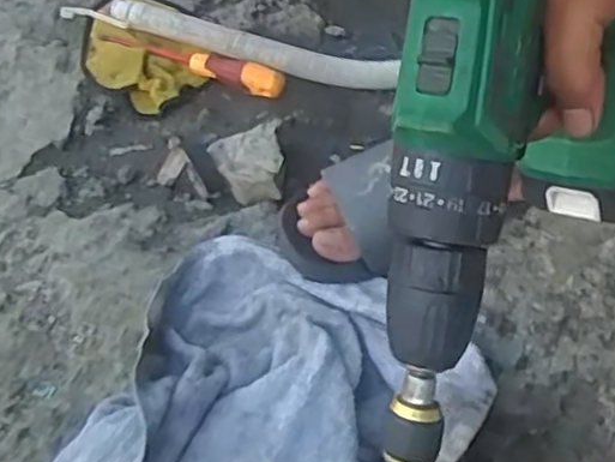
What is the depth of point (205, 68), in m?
0.860
